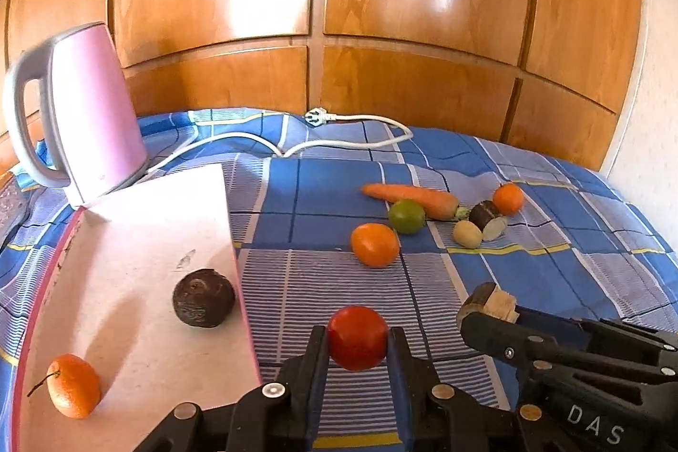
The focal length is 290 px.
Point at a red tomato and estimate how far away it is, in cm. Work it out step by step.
Position in the image: (357, 333)
Opposite edges: (357, 306), (357, 370)
Apparent size = 370 - 306 = 64 px
Actual size: about 2.8 cm
Depth = focal length * actual size / apparent size = 290 * 2.8 / 64 = 12.7 cm
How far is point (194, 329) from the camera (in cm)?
16.9
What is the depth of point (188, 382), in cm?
14.2
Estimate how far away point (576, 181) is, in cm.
44.0
